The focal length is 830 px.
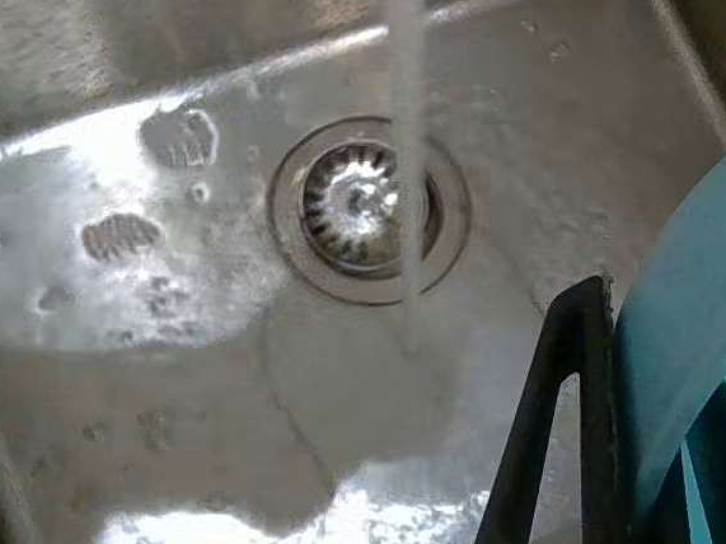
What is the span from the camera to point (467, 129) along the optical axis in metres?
0.519

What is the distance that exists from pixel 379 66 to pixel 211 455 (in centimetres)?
25.3

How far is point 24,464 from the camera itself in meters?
0.477

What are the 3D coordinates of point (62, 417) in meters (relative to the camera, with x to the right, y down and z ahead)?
(-0.159, 0.080, 0.484)

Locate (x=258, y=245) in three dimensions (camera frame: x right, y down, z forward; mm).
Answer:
(-58, -15, 507)

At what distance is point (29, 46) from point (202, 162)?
101mm

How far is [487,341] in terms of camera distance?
0.481 metres

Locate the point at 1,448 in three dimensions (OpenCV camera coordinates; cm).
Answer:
(-18.8, 9.5, 48.0)

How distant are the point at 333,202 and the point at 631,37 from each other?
219 millimetres

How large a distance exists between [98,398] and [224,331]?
0.075m

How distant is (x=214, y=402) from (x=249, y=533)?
7.5 centimetres

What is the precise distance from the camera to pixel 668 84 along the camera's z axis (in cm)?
51.6

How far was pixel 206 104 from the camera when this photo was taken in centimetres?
52.9

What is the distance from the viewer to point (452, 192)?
20.01 inches

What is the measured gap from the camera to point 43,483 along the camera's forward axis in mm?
473

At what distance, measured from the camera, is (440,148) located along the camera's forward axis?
51.7 cm

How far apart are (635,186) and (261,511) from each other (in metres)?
0.291

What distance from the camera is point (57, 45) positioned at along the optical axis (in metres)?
0.475
